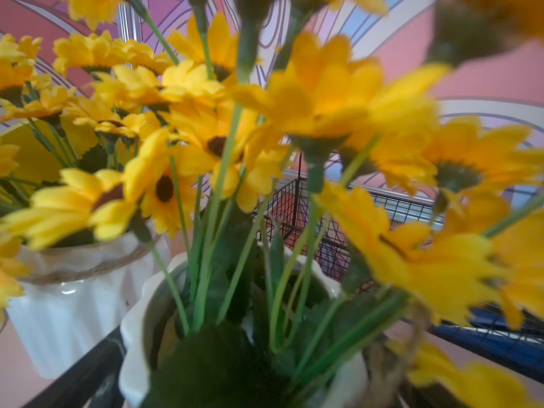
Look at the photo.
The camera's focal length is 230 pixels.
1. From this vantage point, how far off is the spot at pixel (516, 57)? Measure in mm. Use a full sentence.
The spot at pixel (516, 57) appears at a camera distance of 278 millimetres.
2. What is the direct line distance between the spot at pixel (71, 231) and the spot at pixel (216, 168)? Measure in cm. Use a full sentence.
The distance from the spot at pixel (71, 231) to the spot at pixel (216, 168) is 4.7 centimetres.
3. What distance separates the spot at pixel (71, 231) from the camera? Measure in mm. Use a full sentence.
The depth of the spot at pixel (71, 231) is 62 millimetres.
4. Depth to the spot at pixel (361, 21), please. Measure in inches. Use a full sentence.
The estimated depth of the spot at pixel (361, 21) from the camera is 12.8 inches.
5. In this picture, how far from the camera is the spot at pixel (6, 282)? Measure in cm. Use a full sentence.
The spot at pixel (6, 282) is at a depth of 8.7 centimetres.
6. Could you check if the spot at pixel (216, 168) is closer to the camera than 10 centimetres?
Yes
